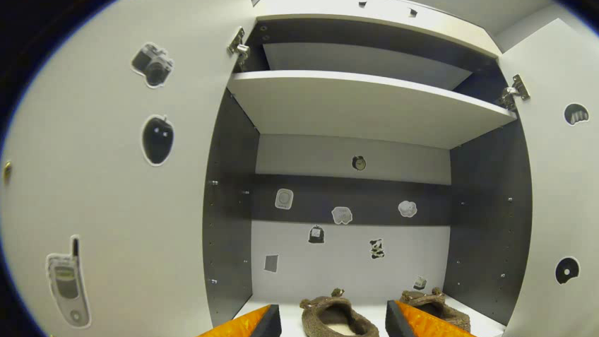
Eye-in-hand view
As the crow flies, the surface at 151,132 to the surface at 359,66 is 48.2 centimeters.
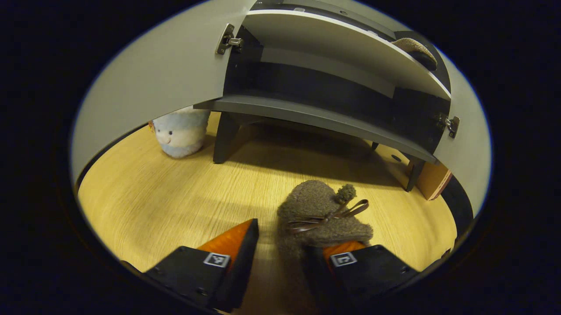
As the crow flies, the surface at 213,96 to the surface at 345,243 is 23.1 centimeters.
